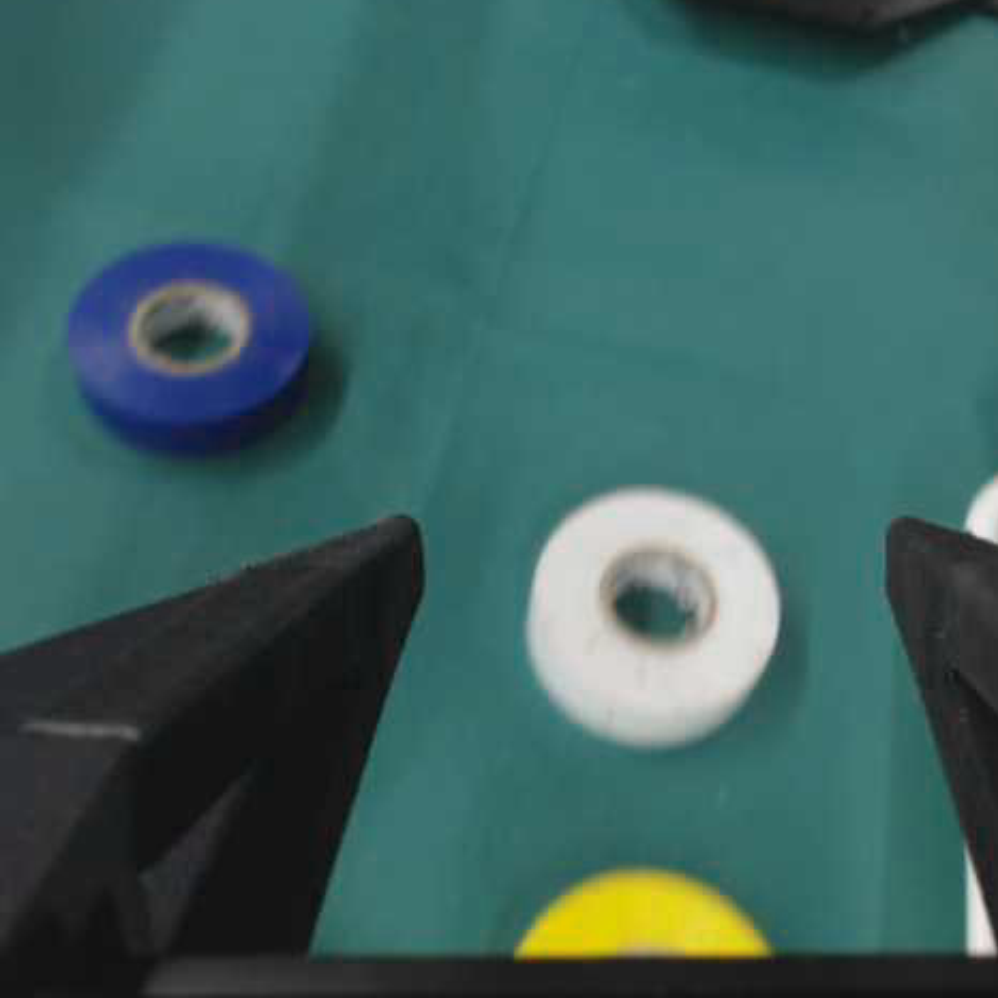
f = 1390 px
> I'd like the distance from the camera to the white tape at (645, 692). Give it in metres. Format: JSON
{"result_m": 0.390}
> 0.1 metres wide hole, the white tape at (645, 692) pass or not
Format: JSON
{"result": true}
